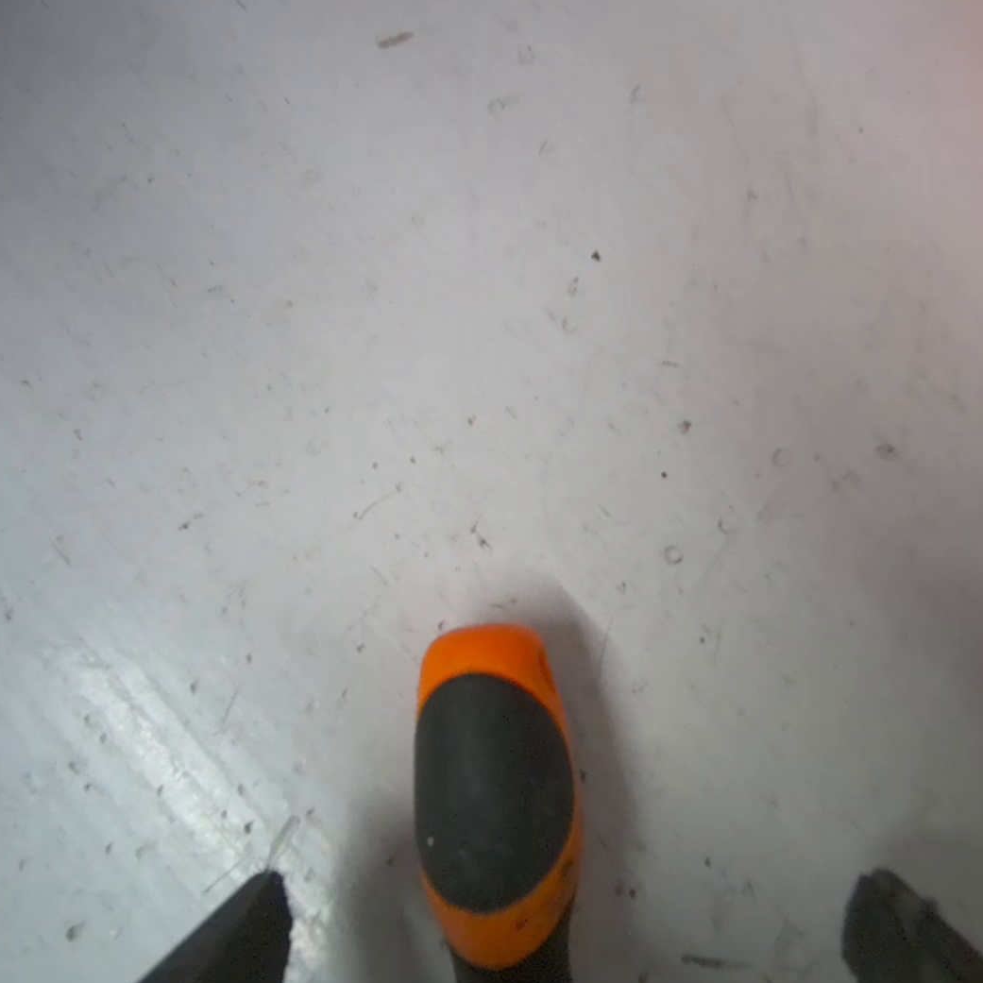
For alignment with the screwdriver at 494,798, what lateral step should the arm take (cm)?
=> 1.1 cm left.
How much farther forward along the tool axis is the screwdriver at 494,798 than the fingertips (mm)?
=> 5 mm.
